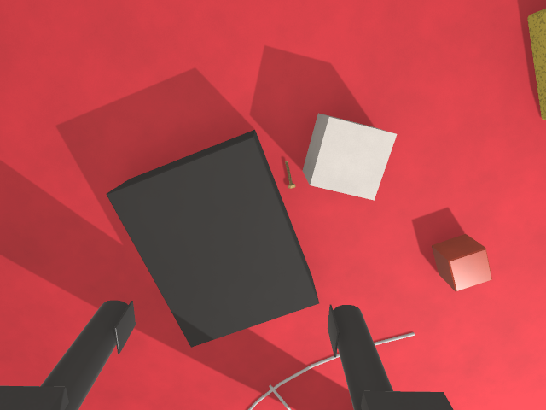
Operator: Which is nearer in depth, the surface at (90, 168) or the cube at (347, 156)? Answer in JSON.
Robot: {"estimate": "cube at (347, 156)"}
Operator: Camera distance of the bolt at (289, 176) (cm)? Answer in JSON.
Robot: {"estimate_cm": 32.8}
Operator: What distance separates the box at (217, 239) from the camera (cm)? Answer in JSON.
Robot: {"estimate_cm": 29.3}
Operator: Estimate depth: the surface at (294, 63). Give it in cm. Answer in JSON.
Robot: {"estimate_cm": 30.3}
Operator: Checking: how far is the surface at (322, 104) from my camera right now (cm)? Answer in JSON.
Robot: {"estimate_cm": 31.4}
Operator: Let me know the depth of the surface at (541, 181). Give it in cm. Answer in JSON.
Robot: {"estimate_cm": 34.2}
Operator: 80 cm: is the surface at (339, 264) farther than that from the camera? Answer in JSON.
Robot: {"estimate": false}
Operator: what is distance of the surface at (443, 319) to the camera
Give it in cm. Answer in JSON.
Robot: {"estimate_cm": 38.8}
